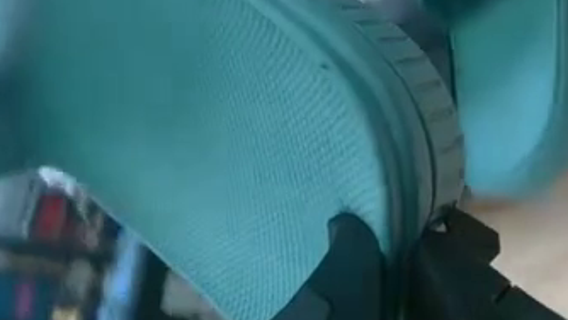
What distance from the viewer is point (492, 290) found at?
2.81 inches

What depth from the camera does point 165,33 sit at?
152 mm

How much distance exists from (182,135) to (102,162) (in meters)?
0.05

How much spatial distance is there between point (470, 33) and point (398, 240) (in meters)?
0.31

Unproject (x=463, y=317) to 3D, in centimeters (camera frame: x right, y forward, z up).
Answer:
(2.2, 6.5, -1.9)

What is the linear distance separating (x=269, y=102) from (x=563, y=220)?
0.29 m

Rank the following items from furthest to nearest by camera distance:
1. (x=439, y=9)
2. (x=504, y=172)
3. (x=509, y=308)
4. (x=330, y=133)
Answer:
(x=439, y=9)
(x=504, y=172)
(x=330, y=133)
(x=509, y=308)

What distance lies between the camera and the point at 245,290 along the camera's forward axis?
0.15 metres

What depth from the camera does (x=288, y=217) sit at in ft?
0.44

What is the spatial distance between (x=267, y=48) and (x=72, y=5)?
0.09 metres

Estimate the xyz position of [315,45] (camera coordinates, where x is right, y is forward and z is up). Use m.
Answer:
(0.006, 0.105, 0.022)

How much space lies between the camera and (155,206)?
7.02 inches

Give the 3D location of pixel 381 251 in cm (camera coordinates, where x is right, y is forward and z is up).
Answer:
(1.6, 8.9, -1.5)

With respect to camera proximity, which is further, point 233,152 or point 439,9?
point 439,9

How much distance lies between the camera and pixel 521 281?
0.37m

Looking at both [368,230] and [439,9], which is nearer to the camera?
[368,230]

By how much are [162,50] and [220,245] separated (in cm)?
5.7

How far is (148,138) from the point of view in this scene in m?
0.17

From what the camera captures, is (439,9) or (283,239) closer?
(283,239)

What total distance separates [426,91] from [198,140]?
0.233 feet

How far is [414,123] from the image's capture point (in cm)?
10.0

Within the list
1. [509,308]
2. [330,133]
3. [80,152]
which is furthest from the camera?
[80,152]

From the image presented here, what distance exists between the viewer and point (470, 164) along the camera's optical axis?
0.33m
